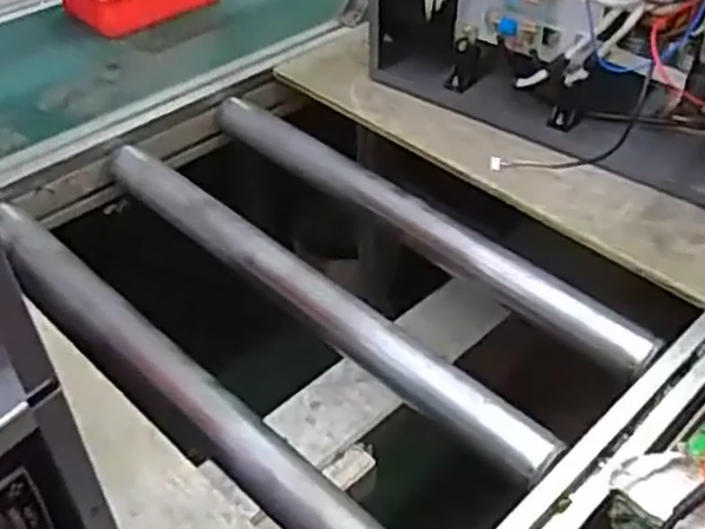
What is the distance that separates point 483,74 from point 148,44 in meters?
0.433

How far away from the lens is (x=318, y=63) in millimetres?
1019

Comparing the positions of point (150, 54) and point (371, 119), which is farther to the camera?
point (150, 54)

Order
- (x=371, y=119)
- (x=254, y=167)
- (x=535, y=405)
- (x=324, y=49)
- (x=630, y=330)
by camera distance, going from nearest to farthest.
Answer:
(x=630, y=330)
(x=371, y=119)
(x=324, y=49)
(x=535, y=405)
(x=254, y=167)

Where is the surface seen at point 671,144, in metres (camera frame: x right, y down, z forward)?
(0.351, -0.132, 0.877)

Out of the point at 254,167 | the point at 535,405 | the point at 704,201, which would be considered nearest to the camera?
the point at 704,201

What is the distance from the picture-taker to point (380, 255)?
1.452 metres

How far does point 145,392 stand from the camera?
65.3 cm

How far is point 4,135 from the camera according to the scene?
911 mm

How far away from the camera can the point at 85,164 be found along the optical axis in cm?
91.0

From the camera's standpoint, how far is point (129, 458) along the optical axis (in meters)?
0.598

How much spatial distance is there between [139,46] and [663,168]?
2.148ft

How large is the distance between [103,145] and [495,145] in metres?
0.438

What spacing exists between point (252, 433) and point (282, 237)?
1044 millimetres

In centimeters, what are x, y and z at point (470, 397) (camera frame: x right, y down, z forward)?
(9.4, 10.6, 64.5)

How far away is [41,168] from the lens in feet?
2.880

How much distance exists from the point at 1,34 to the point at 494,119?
26.03 inches

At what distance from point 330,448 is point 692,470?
42.8 cm

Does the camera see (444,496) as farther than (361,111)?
Yes

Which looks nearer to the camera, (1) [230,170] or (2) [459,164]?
(2) [459,164]

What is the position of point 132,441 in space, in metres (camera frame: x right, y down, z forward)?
(-0.163, 0.131, 0.613)

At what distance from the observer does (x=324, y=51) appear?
40.88 inches

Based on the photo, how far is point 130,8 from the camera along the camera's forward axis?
108.1 centimetres
